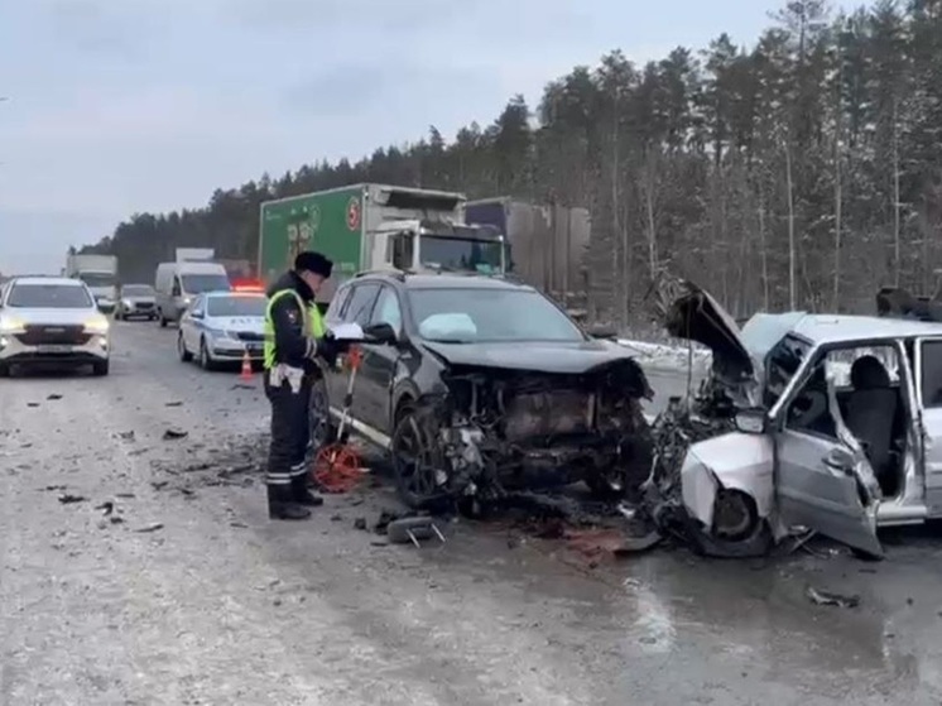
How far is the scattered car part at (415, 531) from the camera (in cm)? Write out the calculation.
Edge pixels: (386, 535), (440, 529)
Real size: about 35.8 cm
Size in pixels = sqrt((440 - 386)^2 + (535 - 529)^2) = 54 px
Focal length: about 1160 px
Depth = focal length * real size / size in pixels = 1160 * 35.8 / 54 = 769.0 cm
